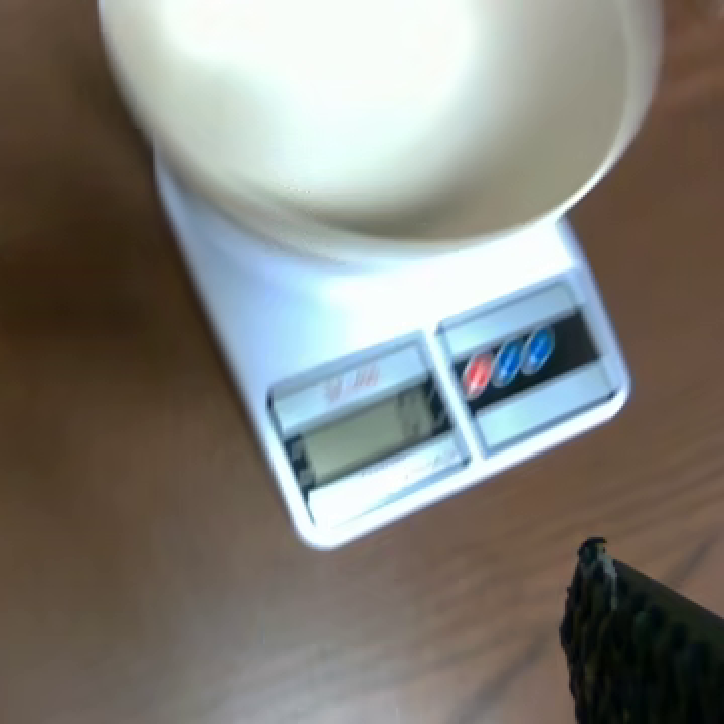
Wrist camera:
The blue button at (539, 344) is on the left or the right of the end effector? Right.
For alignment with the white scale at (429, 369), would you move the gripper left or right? Right.
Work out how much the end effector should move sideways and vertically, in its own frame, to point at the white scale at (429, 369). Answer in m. 0.063 m to the right and 0.043 m down.
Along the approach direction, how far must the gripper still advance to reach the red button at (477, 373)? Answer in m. 0.162 m.
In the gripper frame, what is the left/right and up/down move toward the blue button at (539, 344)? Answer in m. 0.110 m to the right and 0.038 m down.
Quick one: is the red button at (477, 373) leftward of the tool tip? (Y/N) N.
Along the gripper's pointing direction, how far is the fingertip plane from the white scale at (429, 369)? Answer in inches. 6.3 in.
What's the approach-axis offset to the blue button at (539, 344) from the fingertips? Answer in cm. 17.2 cm.
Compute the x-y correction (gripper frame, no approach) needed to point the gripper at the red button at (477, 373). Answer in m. 0.083 m to the right and 0.046 m down.
